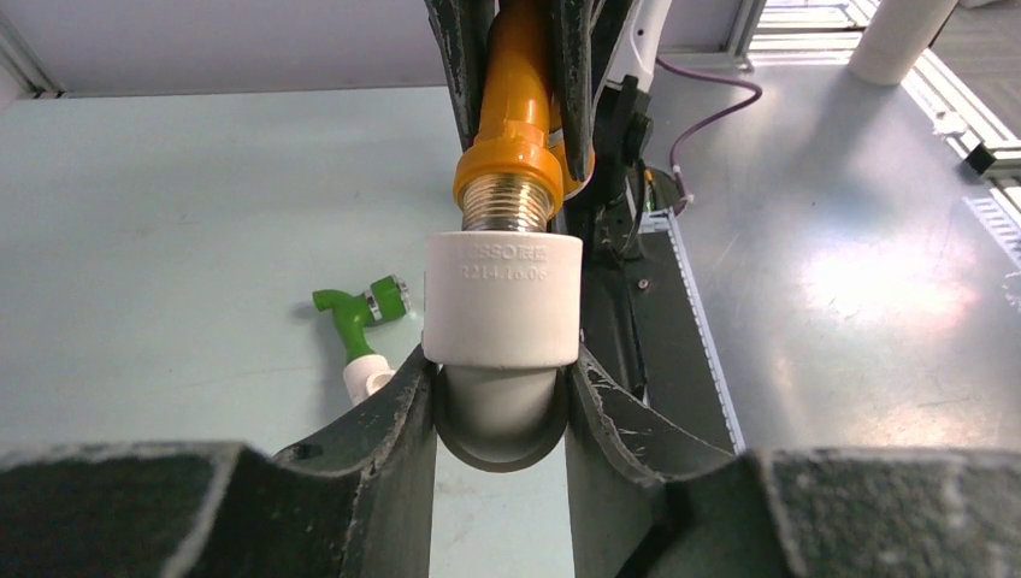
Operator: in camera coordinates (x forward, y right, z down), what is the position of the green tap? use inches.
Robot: (18.2, -5.2, 0.7)
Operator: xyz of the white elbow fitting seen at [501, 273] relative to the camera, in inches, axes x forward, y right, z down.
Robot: (4.5, -0.1, -0.1)
